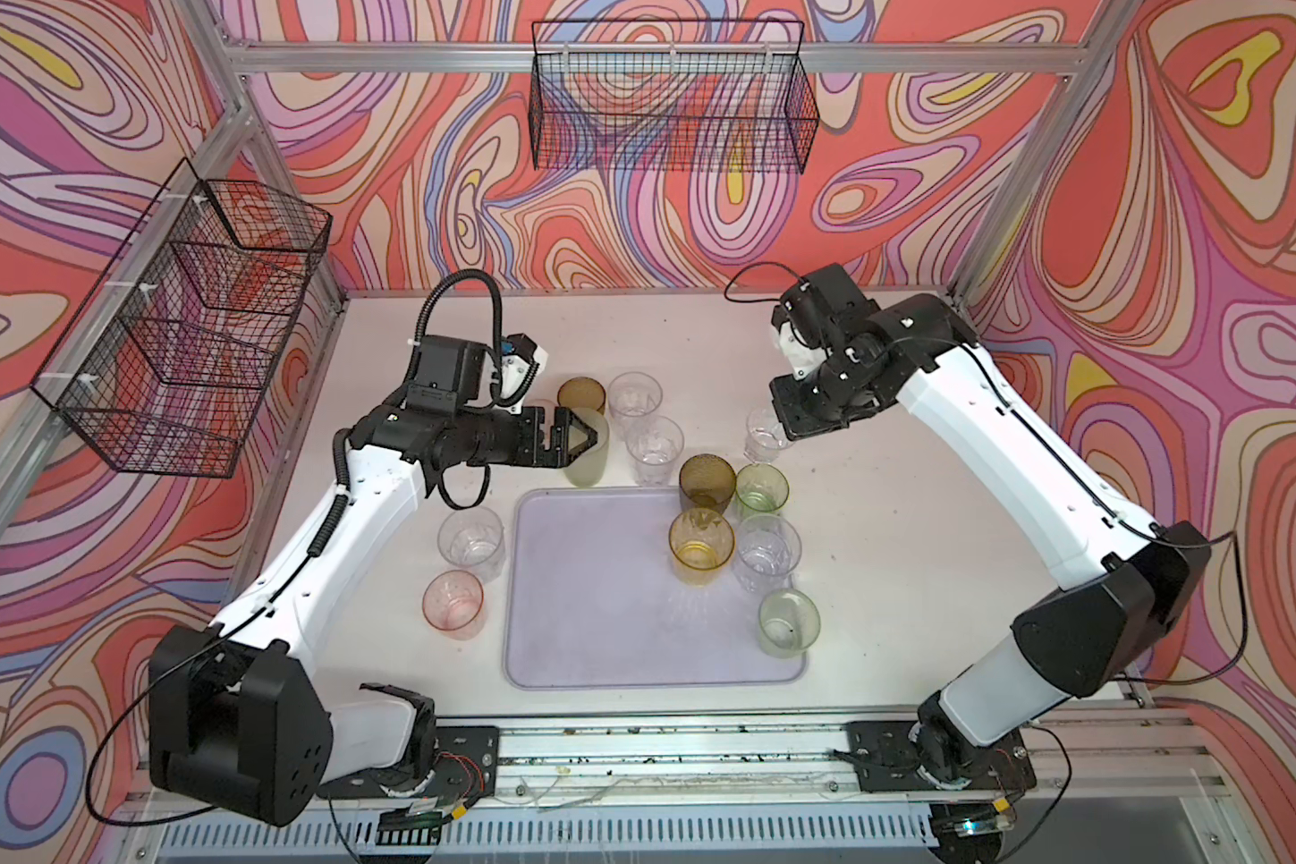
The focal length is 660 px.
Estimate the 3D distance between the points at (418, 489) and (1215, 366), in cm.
85.5
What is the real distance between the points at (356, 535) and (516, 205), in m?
0.751
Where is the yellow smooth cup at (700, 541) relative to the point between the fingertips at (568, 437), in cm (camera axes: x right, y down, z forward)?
17.6, 15.9, 11.2
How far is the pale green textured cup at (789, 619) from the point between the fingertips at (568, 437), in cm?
37.3
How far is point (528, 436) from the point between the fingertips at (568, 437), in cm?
10.7
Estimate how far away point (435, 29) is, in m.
0.905
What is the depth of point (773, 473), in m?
0.900
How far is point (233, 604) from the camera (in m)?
0.435
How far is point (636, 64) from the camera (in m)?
0.901
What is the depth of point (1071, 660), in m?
0.463
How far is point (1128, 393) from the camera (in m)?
0.856
